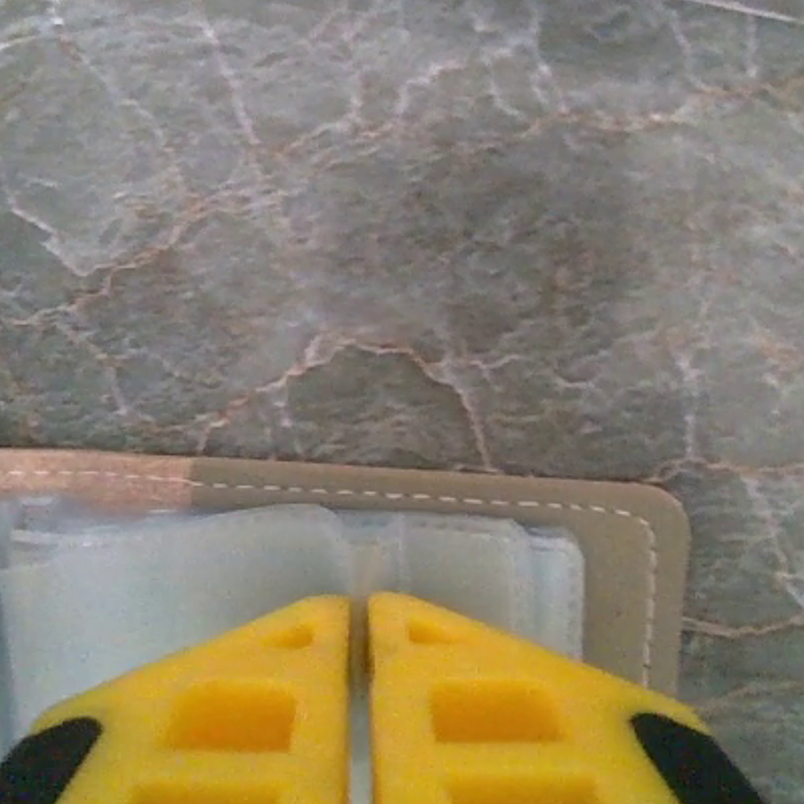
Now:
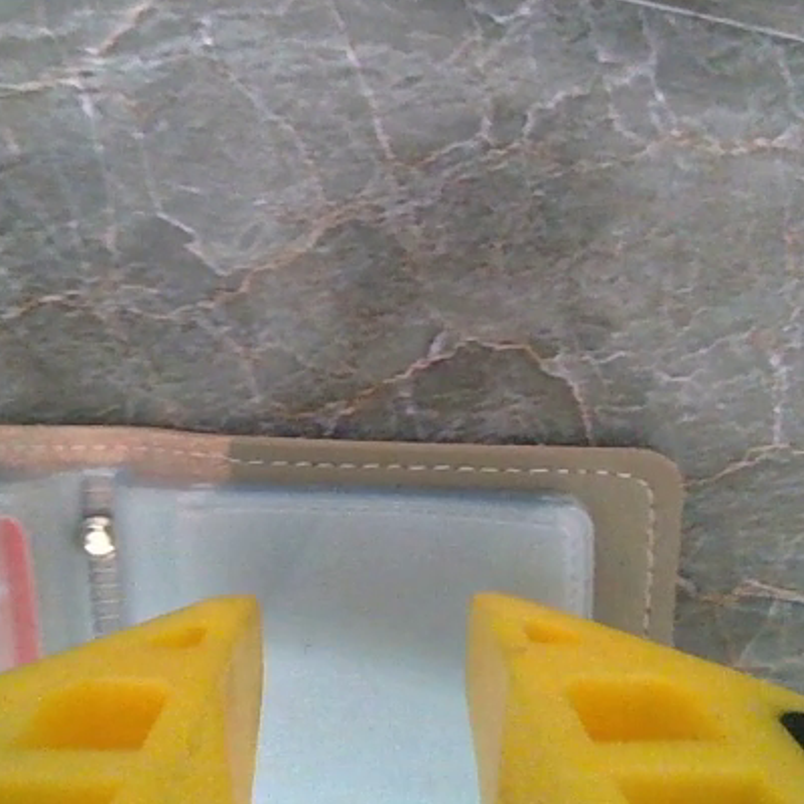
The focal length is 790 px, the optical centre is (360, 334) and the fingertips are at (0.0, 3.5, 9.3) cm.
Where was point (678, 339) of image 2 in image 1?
[575, 340]
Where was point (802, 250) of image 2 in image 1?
[709, 238]
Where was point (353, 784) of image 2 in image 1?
out of view
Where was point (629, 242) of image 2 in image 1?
[517, 232]
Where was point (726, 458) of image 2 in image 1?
[635, 473]
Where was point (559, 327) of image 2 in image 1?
[443, 328]
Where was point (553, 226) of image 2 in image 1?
[433, 216]
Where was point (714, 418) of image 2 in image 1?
[619, 428]
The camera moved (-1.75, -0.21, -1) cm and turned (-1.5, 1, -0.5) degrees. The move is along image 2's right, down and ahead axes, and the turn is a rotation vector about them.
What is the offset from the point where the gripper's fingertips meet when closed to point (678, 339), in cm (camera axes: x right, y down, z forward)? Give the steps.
Same point in image 1: (575, 340)
Lens distortion: small
Without the rotation = (575, 340) rotated by (1.5, -1, 0.5) degrees = (560, 321)
Parallax in x = 560 - 678 = -118 px
Pixels from centre = 560 - 360 = 200 px
Depth = (focal length × move right - pixels from centre × move ahead) / parallax = (790 × (-1.75) - 200 × (-1)) / (-118) = (-1382.5 - (-200)) / (-118) = -1182.5 / (-118) = 10.0 cm
Right of the camera = (x - centre x) × depth / focal length = (678 - 360) × 10.0 / 790 = 4.0 cm
Down from the camera = (y - centre y) × depth / focal length = (339 - 334) × 10.0 / 790 = 0.1 cm
From the fingertips = (right, down, depth) - fingertips = (4.0, 0.1, 10.0) - (0.0, 3.5, 9.3) = (4.0, -3.4, 0.7) cm
Between the fingers? no
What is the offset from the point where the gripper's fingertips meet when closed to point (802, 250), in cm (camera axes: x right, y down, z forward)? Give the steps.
Same point in image 1: (709, 238)
Lens distortion: small
Without the rotation = (709, 238) rotated by (1.5, -1, 0.5) degrees = (695, 221)
Parallax in x = 695 - 802 = -107 px
Pixels from centre = 695 - 360 = 335 px
Depth = (focal length × move right - pixels from centre × move ahead) / parallax = (790 × (-1.75) - 335 × (-1)) / (-107) = (-1382.5 - (-335)) / (-107) = -1047.5 / (-107) = 9.8 cm
Right of the camera = (x - centre x) × depth / focal length = (802 - 360) × 9.8 / 790 = 5.5 cm
Down from the camera = (y - centre y) × depth / focal length = (250 - 334) × 9.8 / 790 = -1.0 cm
From the fingertips = (right, down, depth) - fingertips = (5.5, -1.0, 9.8) - (0.0, 3.5, 9.3) = (5.5, -4.5, 0.5) cm
Between the fingers? no
